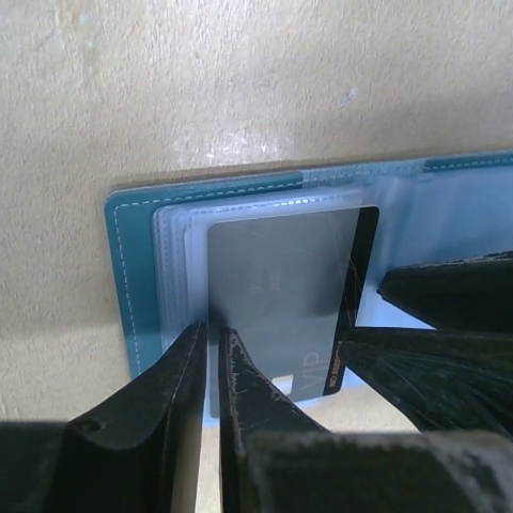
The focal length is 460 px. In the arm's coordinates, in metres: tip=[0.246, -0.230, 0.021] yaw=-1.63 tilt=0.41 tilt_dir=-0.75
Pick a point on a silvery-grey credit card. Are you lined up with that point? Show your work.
Silvery-grey credit card: at (279, 278)
Going straight down, the gripper lands at: (203, 310)
Error right in the image ≈ 0.024 m
Error up in the image ≈ 0.015 m
Image right, in the arm's axes = (cos(yaw), sin(yaw)) = (cos(-1.63), sin(-1.63)) = (-0.059, -0.998)
Image up, in the arm's axes = (-sin(yaw), cos(yaw)) = (0.998, -0.059)
Move = error right * image right + error up * image up = 0.024 * (-0.059, -0.998) + 0.015 * (0.998, -0.059) = (0.014, -0.025) m
Target = tip + move = (0.246, -0.230) + (0.014, -0.025) = (0.260, -0.255) m
Length of the move = sqrt(0.014^2 + (-0.025)^2) = 0.029 m
Lined up (within 0.02 m)? 0.029 >= 0.02, so no
